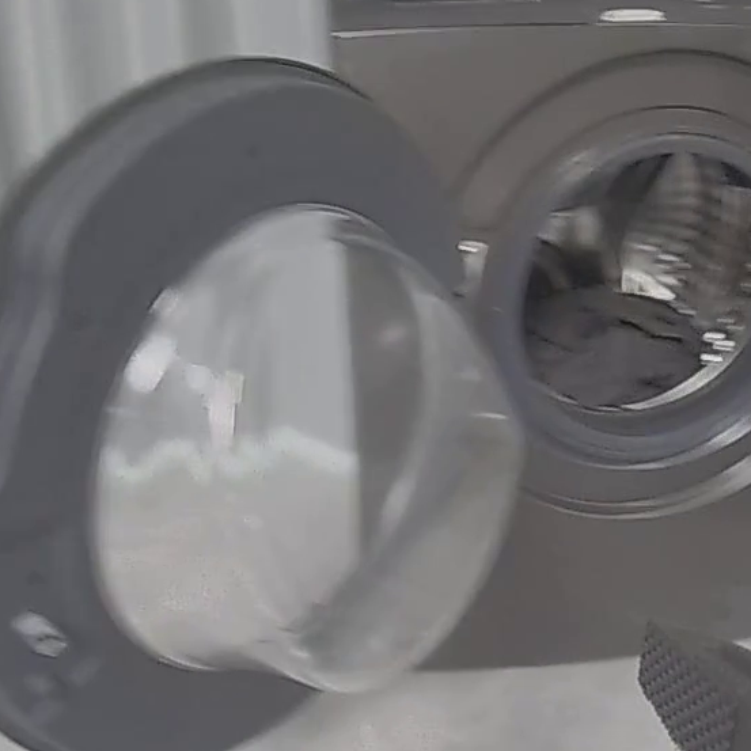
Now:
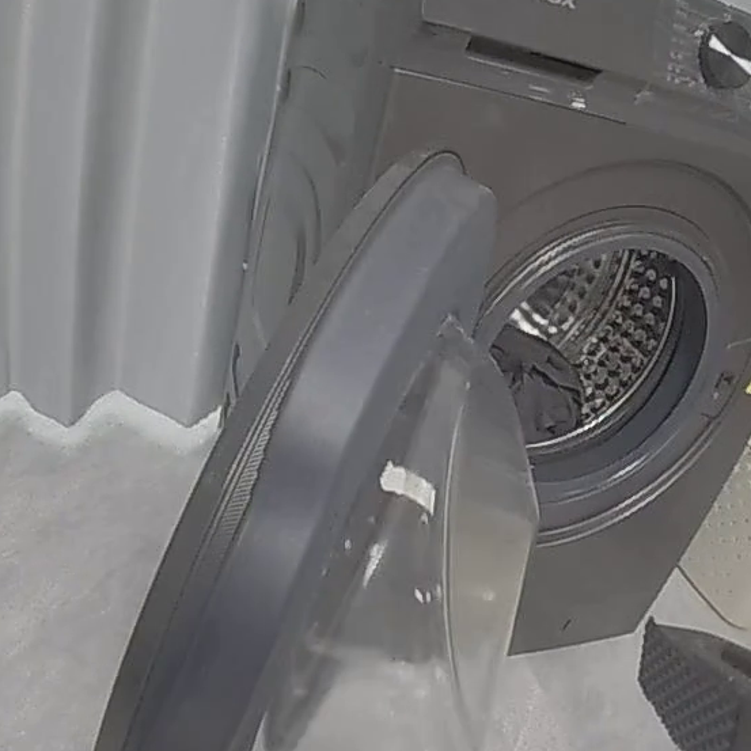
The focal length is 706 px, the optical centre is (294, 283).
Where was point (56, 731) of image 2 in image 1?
hidden
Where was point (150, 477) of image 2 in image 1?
[312, 501]
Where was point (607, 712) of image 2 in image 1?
out of view
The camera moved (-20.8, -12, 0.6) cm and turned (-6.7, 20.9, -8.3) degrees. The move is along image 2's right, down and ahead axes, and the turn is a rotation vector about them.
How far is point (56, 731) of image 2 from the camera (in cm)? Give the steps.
Match in image 1: hidden, so can't triangulate
Depth ≈ 67.9 cm
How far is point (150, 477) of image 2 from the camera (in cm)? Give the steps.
Match in image 1: (312, 501)
Lens distortion: small
With the camera's turn undone = (312, 501) rotated by (6.7, -20.9, 8.3) degrees = (21, 405)
Parallax in x = 21 − 150 = -129 px
Pixels from centre = 21 − 294 = -273 px
Depth = (focal length × move right − pixels from centre × move ahead) / parallax = (706 × (-20.8) − (-273) × 0.6) / (-129) = (-14684.8 − (-163.8)) / (-129) = -14521 / (-129) = 112.6 cm
